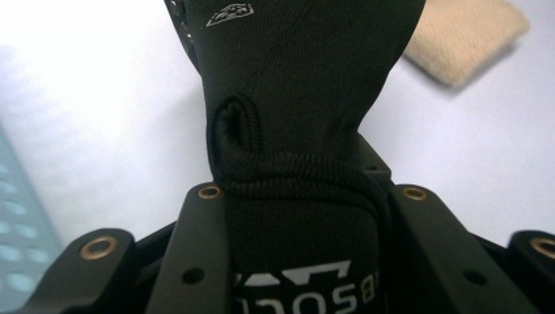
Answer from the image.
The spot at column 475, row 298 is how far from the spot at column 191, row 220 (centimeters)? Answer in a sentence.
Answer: Between the spot at column 191, row 220 and the spot at column 475, row 298, the distance is 6.0 cm.
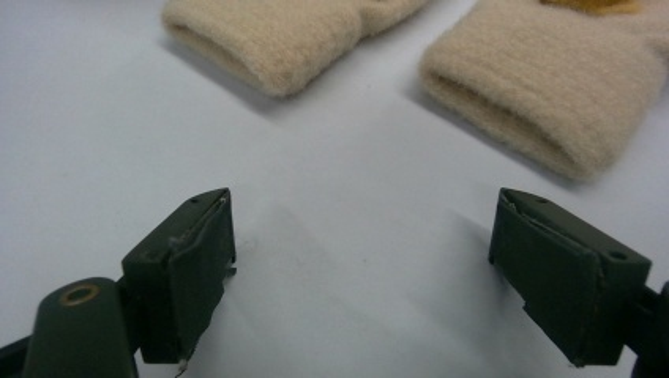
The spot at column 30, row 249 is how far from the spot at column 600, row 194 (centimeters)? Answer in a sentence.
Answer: Between the spot at column 600, row 194 and the spot at column 30, row 249, the distance is 18.6 cm.
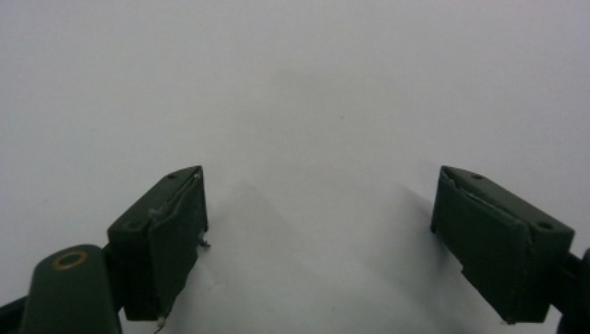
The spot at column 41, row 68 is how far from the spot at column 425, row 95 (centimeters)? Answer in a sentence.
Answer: Between the spot at column 425, row 95 and the spot at column 41, row 68, the distance is 17.6 cm.
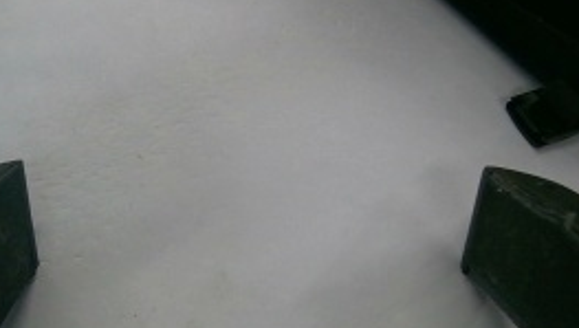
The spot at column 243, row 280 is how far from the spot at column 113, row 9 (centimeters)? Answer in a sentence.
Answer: Between the spot at column 113, row 9 and the spot at column 243, row 280, the distance is 8.4 cm.
